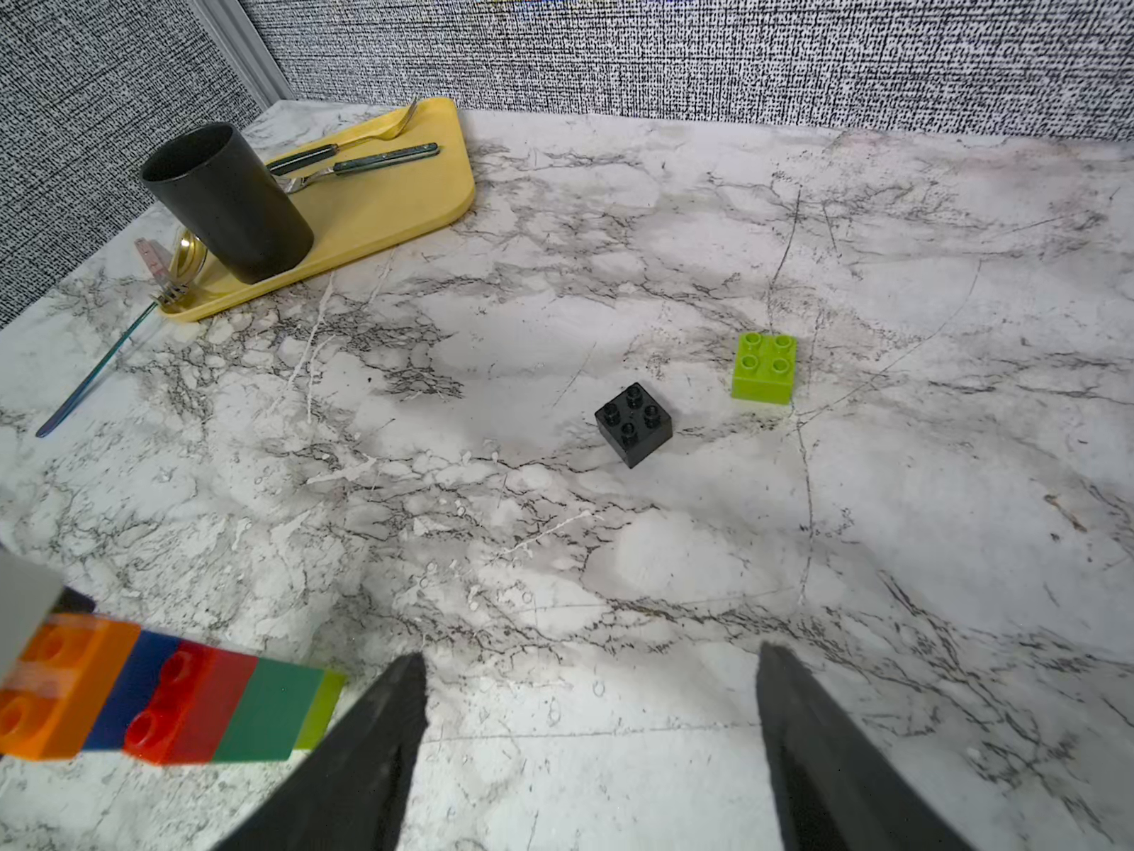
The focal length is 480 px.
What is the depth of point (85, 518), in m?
0.34
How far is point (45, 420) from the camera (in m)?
0.40
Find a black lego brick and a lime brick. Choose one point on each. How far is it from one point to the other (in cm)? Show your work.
Black lego brick: pixel (635, 420), depth ≈ 26.8 cm
Lime brick: pixel (767, 352), depth ≈ 27.2 cm
Difference across the image ≈ 8.4 cm
Depth difference = 27.2 - 26.8 = 0.4 cm
Distance = √(difference across the image² + depth difference²) = √(8.4² + 0.4²) = 8.4 cm
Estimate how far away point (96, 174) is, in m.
0.58
